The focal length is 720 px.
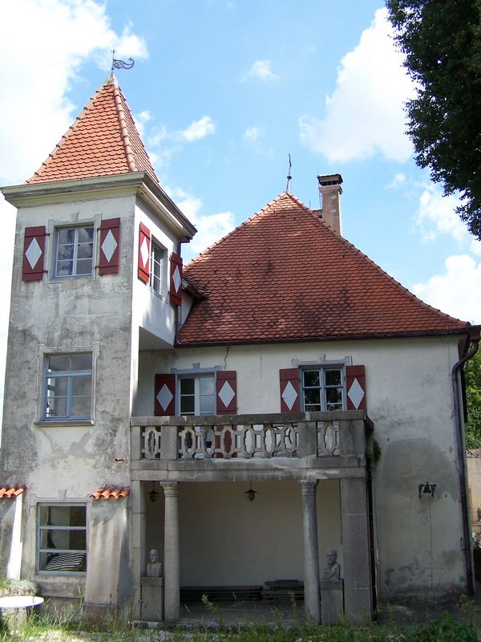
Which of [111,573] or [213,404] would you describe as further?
[213,404]

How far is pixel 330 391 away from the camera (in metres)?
15.4

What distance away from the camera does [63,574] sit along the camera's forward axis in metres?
12.8

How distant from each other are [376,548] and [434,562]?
118cm

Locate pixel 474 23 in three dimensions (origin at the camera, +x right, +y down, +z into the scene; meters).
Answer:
(3.63, -4.60, 11.20)

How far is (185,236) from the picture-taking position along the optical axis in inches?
656

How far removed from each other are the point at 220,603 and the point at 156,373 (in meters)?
4.97

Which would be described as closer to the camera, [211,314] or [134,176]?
[134,176]

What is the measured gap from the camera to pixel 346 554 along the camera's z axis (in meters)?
11.7

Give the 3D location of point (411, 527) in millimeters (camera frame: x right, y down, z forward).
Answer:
(3442, 4151, 14547)

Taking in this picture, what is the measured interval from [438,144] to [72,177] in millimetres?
7011

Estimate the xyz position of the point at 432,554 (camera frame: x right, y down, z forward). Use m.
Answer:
(3.82, 4.63, 14.38)

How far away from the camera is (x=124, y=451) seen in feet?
42.7

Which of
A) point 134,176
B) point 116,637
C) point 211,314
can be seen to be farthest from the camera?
point 211,314

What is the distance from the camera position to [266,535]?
1520 cm

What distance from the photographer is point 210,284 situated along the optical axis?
17.4 m

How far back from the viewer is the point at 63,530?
13.1 meters

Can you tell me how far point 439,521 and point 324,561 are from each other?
245 centimetres

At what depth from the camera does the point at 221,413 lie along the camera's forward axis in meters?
15.4

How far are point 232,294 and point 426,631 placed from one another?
425 inches

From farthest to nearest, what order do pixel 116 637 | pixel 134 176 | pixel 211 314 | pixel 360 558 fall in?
pixel 211 314, pixel 134 176, pixel 360 558, pixel 116 637

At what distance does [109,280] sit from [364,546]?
6.65 meters
